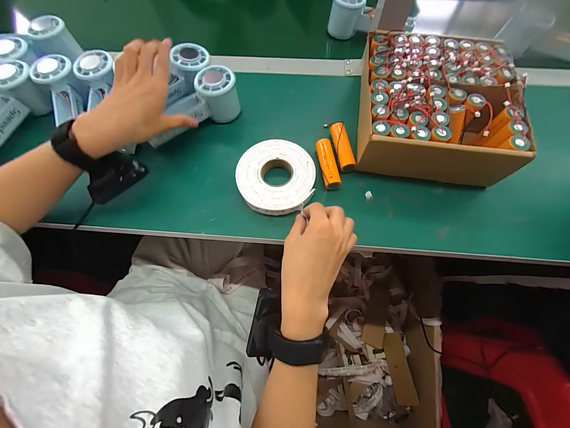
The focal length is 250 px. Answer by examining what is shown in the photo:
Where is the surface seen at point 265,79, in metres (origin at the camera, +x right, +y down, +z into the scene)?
(-0.033, -0.231, 0.425)

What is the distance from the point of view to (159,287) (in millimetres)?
410

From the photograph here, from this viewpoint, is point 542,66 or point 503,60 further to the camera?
point 542,66

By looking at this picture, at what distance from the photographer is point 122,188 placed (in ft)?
1.01

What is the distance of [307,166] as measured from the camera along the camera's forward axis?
334 mm

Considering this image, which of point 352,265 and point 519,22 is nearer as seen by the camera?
point 519,22

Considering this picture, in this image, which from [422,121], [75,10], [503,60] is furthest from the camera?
[75,10]

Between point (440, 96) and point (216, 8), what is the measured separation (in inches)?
34.93

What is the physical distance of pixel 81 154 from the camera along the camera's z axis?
272 mm

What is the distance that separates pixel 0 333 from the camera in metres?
0.17

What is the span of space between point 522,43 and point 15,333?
29.18 inches

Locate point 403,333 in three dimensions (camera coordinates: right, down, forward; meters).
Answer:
(0.363, 0.368, 0.757)

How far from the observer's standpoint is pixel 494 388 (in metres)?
0.86

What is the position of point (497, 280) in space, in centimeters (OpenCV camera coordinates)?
(47.6, 14.8, 55.0)

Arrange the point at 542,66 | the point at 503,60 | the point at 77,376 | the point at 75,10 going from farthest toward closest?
the point at 75,10, the point at 542,66, the point at 503,60, the point at 77,376

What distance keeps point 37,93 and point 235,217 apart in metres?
0.36

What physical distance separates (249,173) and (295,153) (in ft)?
0.23

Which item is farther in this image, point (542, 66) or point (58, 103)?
point (542, 66)

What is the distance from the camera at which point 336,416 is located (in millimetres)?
671

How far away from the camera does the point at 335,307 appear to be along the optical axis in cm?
73.3

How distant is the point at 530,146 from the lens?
276 mm

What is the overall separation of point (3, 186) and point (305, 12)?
0.78 meters

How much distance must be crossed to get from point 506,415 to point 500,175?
3.255 feet
